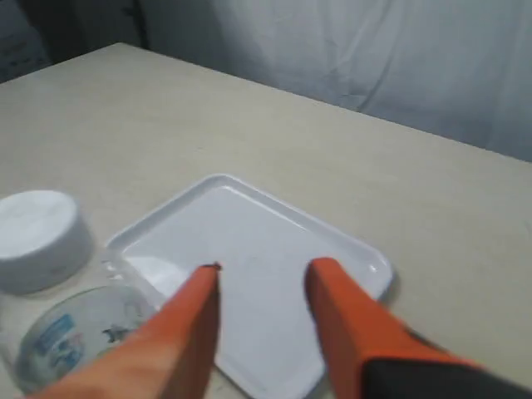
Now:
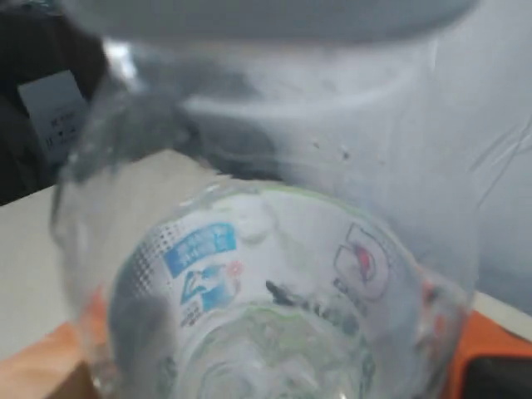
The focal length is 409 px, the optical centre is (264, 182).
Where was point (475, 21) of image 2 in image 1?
out of view
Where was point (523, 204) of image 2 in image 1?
[432, 40]
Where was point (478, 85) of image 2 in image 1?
out of view
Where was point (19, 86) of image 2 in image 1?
out of view
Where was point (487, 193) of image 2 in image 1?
[404, 36]
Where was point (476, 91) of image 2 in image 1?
out of view
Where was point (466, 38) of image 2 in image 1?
out of view
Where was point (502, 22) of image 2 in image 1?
out of view
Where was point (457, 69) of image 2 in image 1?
out of view
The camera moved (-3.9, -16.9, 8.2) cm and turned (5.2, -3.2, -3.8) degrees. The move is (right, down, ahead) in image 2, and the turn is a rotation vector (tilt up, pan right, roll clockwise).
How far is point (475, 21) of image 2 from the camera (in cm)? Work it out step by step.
Match in image 1: out of view, so can't triangulate
Estimated depth ≈ 50.1 cm
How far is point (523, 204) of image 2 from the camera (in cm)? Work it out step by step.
Match in image 1: (432, 40)
Lens distortion: small
Corrected for the turn = (432, 40) rotated by (-5.2, 3.2, 3.8) degrees = (462, 89)
Disparity in y = 89 - 204 = -115 px
Pixels from centre = 89 - 182 = -93 px
Depth = (focal length · move down - pixels from centre · move ahead) / disparity = (409 · (-16.9) - (-93) · 8.2) / (-115) = (-6912.1 - (-762.6)) / (-115) = -6149.5 / (-115) = 53.5 cm
